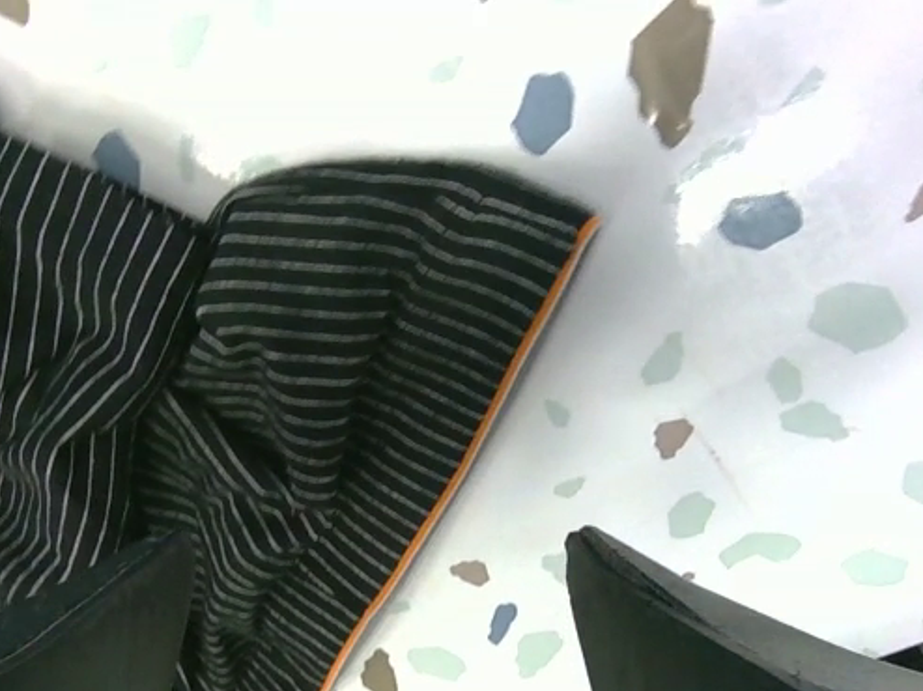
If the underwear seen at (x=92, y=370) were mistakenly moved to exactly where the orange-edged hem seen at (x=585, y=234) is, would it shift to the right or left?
right
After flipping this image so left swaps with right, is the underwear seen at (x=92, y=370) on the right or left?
right
